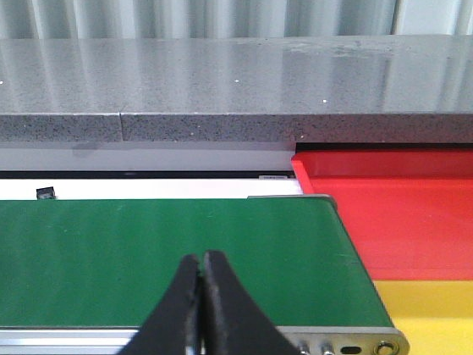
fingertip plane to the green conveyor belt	16.2 cm
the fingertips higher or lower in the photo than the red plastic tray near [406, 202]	lower
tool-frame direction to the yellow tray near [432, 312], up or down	down
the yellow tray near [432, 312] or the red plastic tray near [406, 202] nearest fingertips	the yellow tray
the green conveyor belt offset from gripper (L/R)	left by 11.7 cm
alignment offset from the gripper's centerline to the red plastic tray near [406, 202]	right by 23.6 cm; down by 13.4 cm
